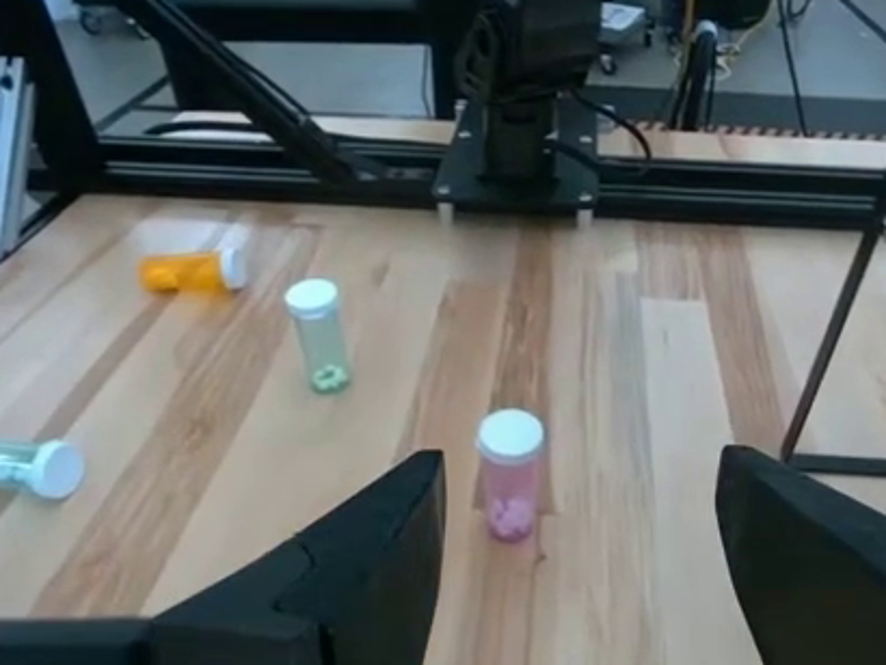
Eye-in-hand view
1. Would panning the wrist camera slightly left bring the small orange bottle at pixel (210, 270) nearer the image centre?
yes
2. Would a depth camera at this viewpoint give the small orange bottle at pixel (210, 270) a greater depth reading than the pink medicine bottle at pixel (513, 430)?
yes
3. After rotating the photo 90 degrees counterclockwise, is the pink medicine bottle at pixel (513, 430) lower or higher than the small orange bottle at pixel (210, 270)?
higher
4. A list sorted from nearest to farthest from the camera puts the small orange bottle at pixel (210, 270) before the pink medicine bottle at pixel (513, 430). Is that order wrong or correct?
wrong
